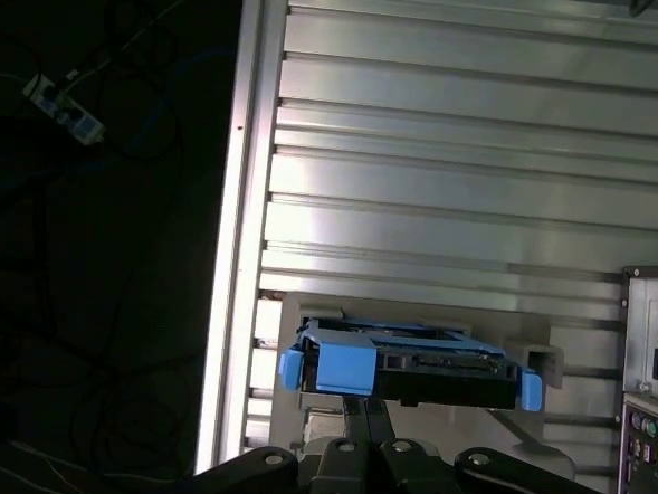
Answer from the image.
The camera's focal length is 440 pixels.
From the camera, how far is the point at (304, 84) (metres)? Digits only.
0.367
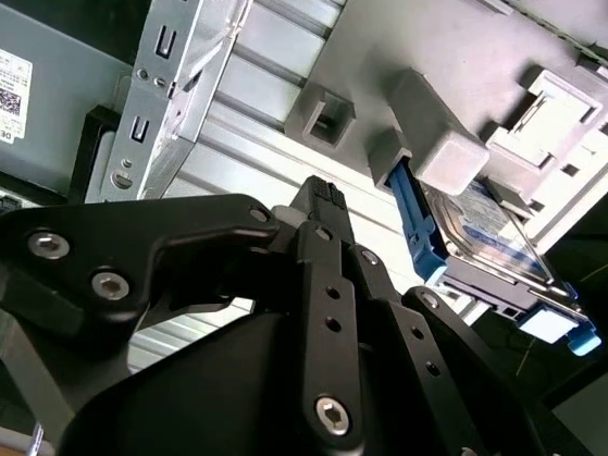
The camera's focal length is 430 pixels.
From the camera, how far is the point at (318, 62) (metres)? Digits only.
0.322
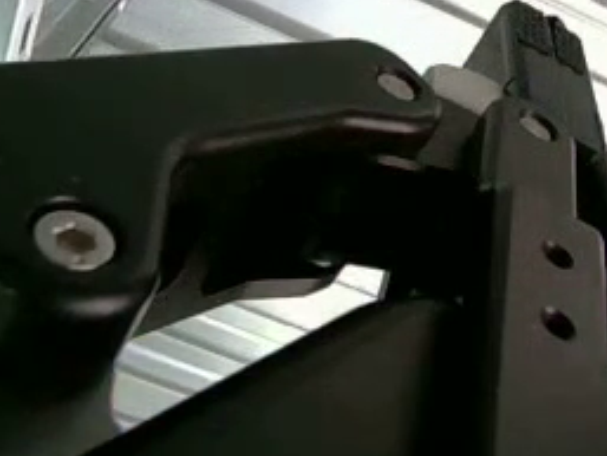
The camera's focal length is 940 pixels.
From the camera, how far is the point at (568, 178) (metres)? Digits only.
0.112
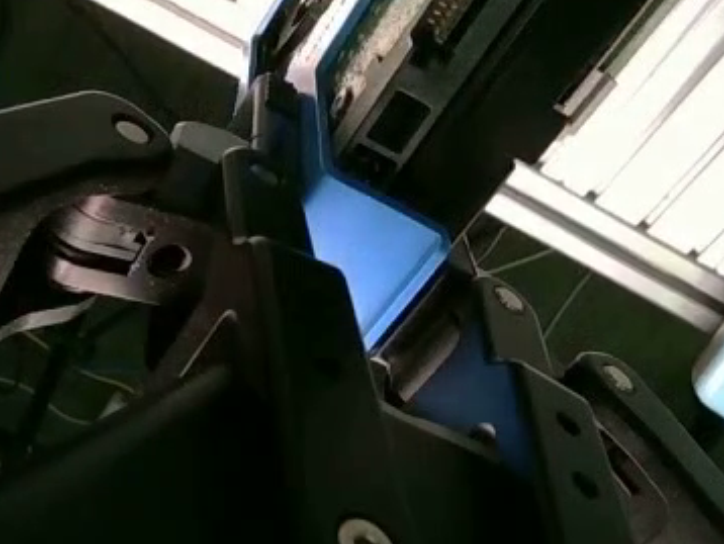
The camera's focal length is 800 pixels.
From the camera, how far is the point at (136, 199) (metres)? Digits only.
0.105
